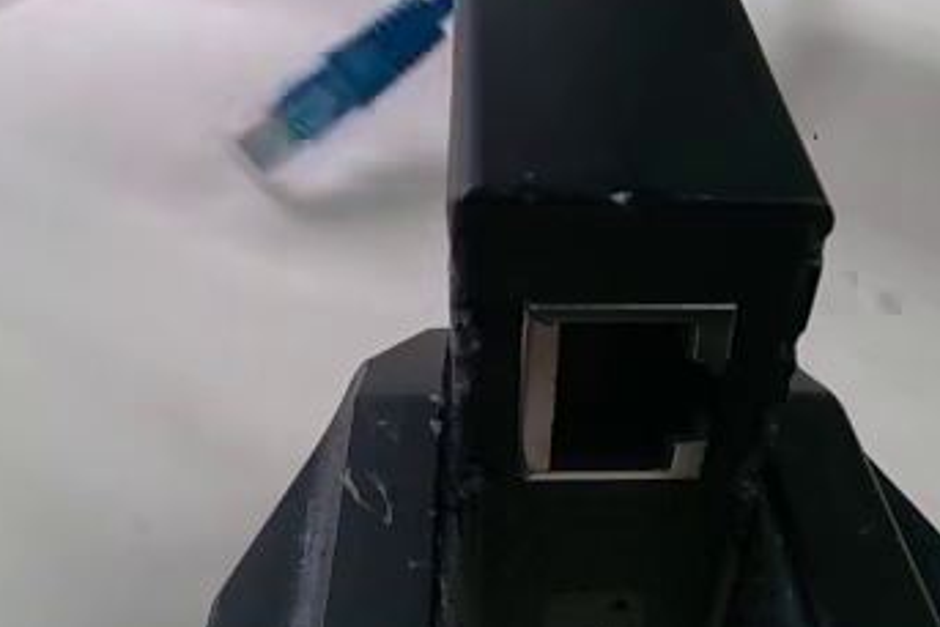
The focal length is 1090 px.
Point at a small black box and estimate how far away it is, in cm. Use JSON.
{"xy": [642, 217], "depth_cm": 6.2}
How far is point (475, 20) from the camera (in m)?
0.08
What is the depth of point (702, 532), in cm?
7.3
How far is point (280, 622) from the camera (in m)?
0.06
